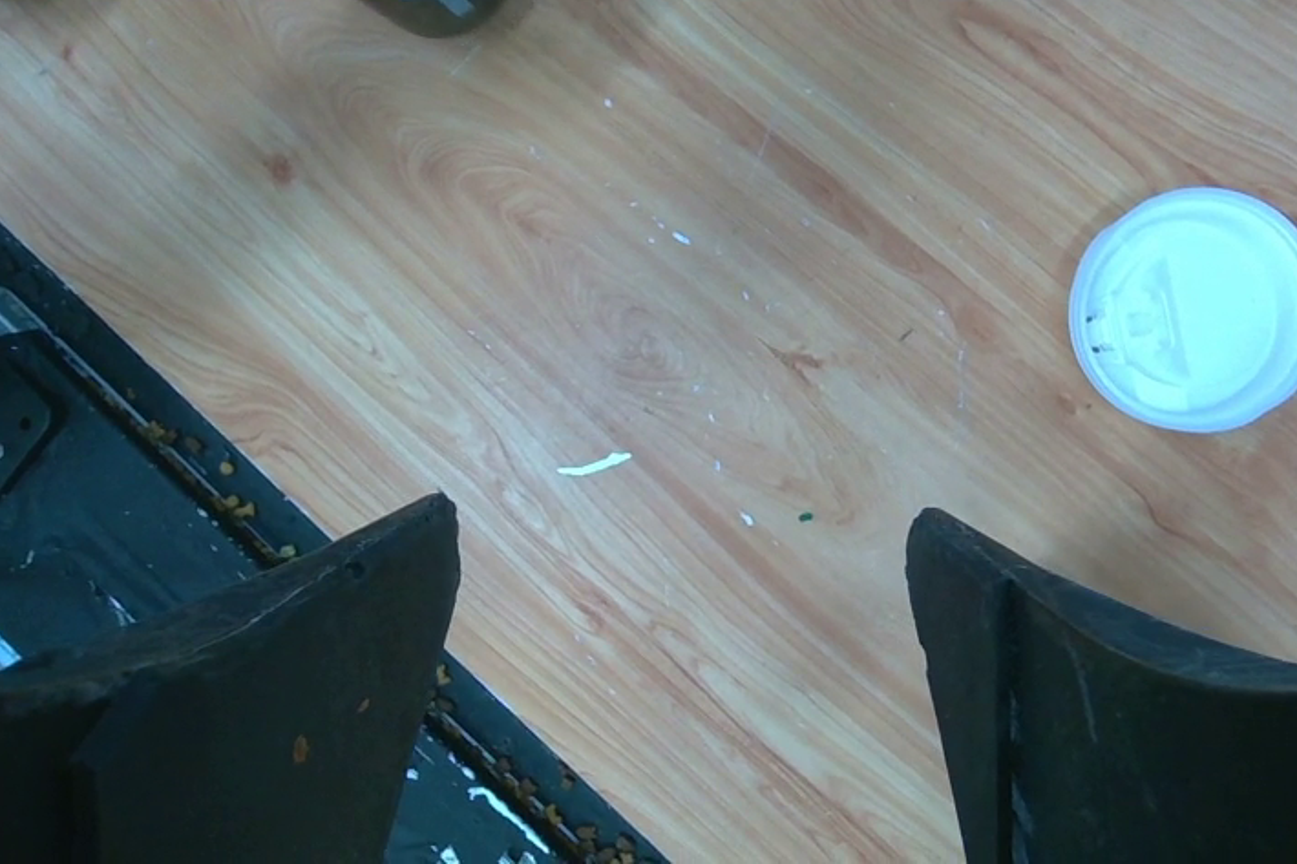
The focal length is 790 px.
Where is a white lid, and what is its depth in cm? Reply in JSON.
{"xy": [1201, 287], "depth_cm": 29.7}
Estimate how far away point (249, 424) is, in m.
0.372
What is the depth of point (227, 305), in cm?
37.4
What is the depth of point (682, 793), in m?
0.343
